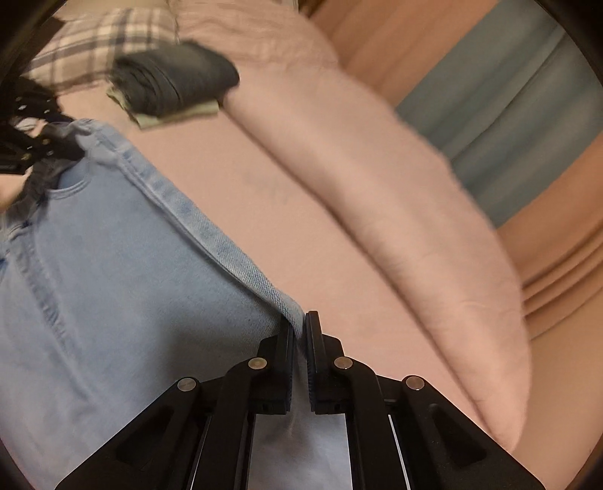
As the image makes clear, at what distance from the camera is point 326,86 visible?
62.6 cm

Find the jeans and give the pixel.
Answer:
[113,264]

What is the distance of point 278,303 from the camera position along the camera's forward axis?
12.4cm

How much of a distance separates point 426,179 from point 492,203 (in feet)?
1.897

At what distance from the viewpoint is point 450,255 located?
0.384 metres

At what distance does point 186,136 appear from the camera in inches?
11.94

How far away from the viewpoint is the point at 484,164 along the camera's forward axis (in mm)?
731

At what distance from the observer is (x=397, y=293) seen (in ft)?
1.149

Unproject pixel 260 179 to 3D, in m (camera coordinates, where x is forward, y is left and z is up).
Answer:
(0.331, 0.061, 0.113)

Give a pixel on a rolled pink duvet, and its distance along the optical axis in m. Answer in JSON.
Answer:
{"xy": [395, 226], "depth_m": 0.356}

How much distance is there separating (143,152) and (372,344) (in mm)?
405

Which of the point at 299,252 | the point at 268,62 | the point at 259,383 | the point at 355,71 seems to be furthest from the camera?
the point at 355,71

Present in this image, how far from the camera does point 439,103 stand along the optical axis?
2.347ft

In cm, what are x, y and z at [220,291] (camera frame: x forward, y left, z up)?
(12.2, 4.5, -2.0)

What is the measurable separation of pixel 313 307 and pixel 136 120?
39.5 centimetres

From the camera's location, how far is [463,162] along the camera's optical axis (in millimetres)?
794

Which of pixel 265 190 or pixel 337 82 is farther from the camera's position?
pixel 337 82

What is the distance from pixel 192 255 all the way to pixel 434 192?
634 mm

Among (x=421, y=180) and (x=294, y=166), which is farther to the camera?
(x=421, y=180)
